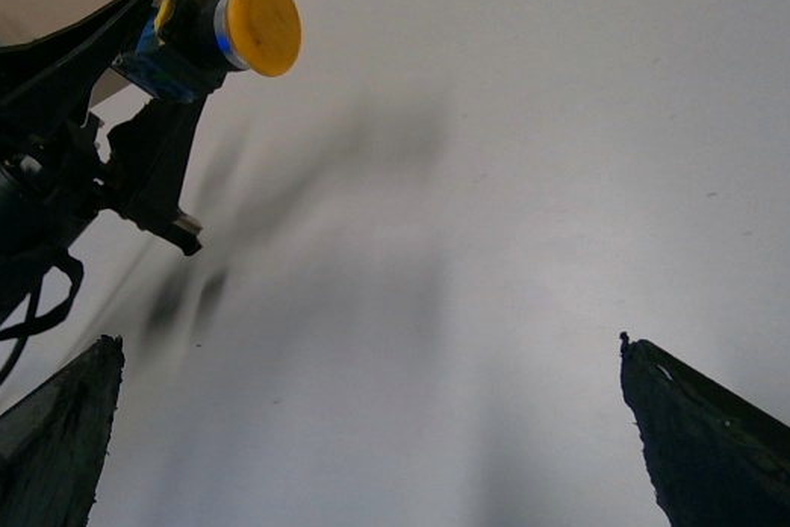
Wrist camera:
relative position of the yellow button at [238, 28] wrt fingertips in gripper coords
left by 34 mm, then up by 23 mm, then forward by 139 mm
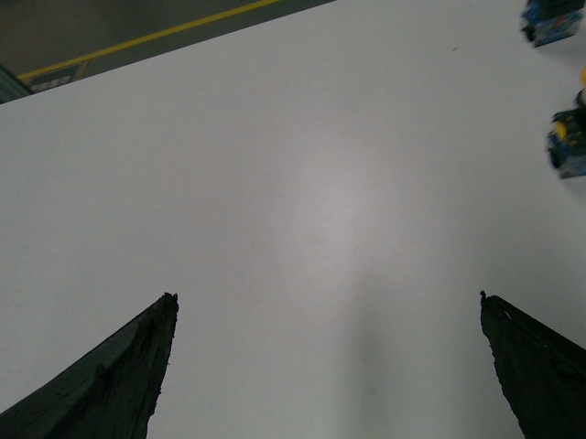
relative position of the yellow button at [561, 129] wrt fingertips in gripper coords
right by 163 mm, then up by 6 mm, then forward by 156 mm
